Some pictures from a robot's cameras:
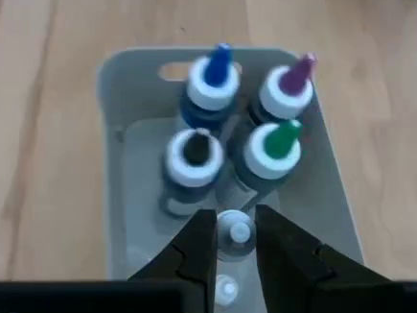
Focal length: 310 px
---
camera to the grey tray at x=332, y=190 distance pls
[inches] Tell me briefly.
About 7.4 inches from the camera.
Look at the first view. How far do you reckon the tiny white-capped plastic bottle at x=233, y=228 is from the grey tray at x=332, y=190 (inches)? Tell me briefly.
roughly 4.4 inches
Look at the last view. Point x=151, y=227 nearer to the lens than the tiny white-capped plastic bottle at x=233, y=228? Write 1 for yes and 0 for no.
0
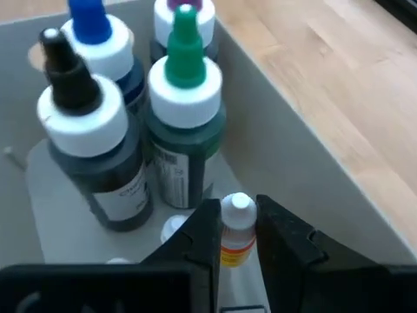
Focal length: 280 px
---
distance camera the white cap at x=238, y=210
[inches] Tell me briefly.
Roughly 3.7 inches from the viewpoint.
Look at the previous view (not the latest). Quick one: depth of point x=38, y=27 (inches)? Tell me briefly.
Estimated at 11.1 inches.
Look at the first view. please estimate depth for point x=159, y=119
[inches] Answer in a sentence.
That's 10.4 inches.
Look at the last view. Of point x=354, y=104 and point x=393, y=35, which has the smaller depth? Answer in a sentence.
Point x=354, y=104 is closest.
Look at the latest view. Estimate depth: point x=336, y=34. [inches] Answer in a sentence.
It's 11.6 inches away.
